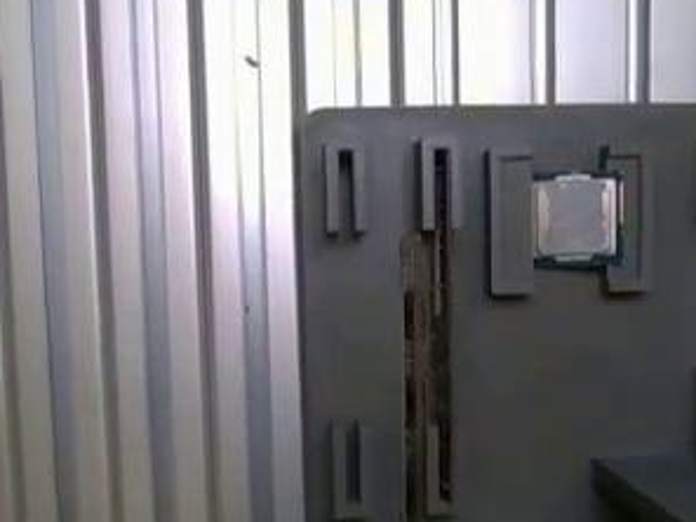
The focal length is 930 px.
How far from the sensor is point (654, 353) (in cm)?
37.5

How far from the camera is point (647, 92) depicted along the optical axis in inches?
15.12

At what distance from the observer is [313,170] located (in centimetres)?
36.9

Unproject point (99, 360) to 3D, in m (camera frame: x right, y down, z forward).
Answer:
(-0.100, 0.041, 0.373)

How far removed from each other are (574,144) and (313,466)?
165mm

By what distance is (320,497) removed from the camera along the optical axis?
371 millimetres

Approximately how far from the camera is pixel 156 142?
1.229 feet

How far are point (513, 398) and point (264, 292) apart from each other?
0.109 m

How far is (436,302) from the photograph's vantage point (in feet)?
1.196

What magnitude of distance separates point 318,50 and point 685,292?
0.176 m

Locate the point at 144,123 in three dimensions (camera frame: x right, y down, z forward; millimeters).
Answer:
(-80, -54, 374)

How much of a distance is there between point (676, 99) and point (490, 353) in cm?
12.8

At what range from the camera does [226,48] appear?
37.6 cm

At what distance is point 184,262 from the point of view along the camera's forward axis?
1.231 ft

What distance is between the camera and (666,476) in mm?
347

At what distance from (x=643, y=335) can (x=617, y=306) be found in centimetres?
1.6

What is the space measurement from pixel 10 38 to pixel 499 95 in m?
0.194

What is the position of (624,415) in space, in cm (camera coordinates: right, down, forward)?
(11.3, 6.3, 37.5)
